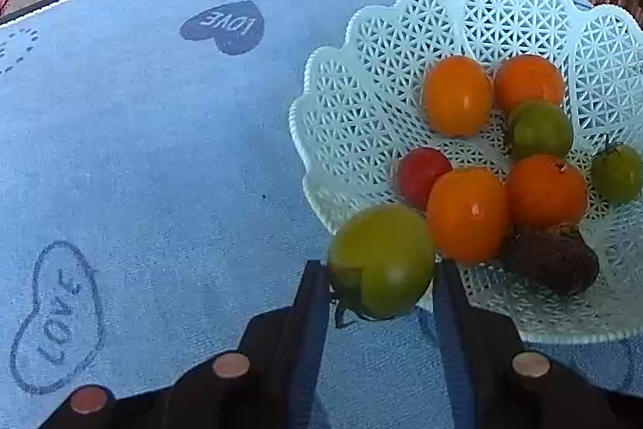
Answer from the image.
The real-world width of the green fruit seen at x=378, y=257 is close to 2.7 centimetres.
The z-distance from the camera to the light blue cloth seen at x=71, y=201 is 22.7 centimetres.
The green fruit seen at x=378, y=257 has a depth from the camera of 11.3 centimetres.
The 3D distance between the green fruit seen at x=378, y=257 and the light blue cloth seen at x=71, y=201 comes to 20.6 centimetres.
